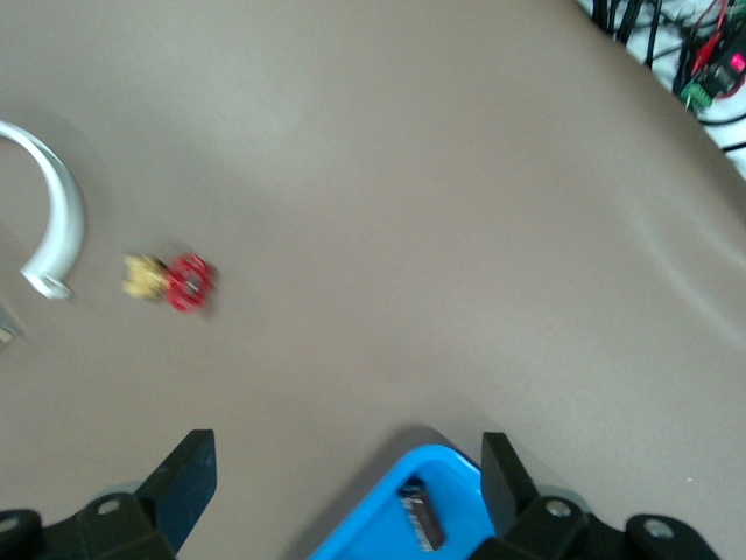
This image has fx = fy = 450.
Q1. Determine the lateral and vertical displacement of the end effector required to align it with the white curved clamp at (55, 256) in the gripper's frame.
A1. left by 28.4 cm, then up by 6.7 cm

Q2. Give the along-axis distance from the fingertip plane to the white curved clamp at (55, 256).
A2. roughly 25.1 cm

